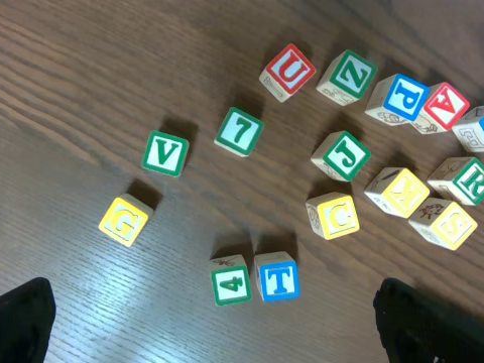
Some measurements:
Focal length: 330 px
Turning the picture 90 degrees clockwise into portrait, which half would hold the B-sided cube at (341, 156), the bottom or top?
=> bottom
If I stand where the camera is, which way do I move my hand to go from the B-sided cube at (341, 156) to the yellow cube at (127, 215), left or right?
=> left
